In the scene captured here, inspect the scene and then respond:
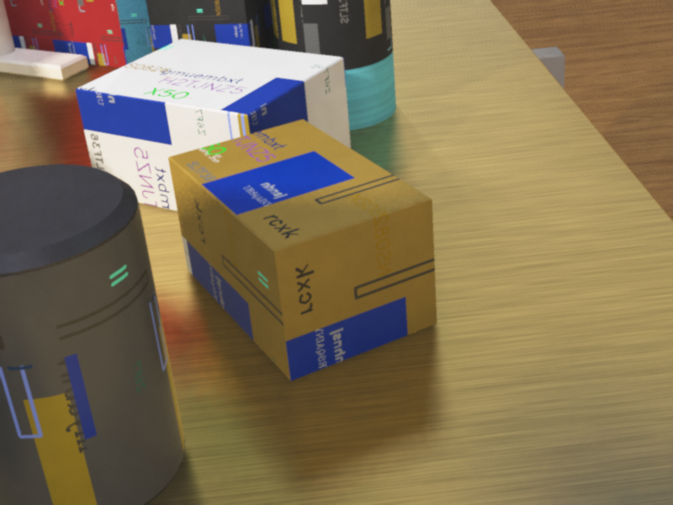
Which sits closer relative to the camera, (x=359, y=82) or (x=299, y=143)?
(x=299, y=143)

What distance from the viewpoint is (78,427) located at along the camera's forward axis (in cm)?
32.7

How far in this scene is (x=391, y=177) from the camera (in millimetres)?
437

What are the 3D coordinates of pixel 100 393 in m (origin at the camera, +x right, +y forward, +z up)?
(-0.076, 0.326, -0.045)

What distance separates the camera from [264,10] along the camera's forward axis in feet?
2.15

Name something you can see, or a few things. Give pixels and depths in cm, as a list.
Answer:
- box [203, 106]: 52.3 cm

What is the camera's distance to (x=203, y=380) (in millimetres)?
424

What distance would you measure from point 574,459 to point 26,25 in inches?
24.93

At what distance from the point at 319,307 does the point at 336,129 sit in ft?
0.65

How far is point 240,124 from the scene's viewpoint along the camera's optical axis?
51.2cm

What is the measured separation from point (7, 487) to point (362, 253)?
0.523ft

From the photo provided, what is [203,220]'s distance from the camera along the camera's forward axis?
45.8 cm

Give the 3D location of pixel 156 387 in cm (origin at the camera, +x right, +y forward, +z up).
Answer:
(-6.2, 34.7, -4.6)

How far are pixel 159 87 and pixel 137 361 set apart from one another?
0.26 metres

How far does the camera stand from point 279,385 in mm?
416

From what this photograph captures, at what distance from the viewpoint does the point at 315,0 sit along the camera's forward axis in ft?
2.00

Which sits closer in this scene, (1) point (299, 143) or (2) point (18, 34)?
(1) point (299, 143)

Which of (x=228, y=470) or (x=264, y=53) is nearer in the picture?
(x=228, y=470)
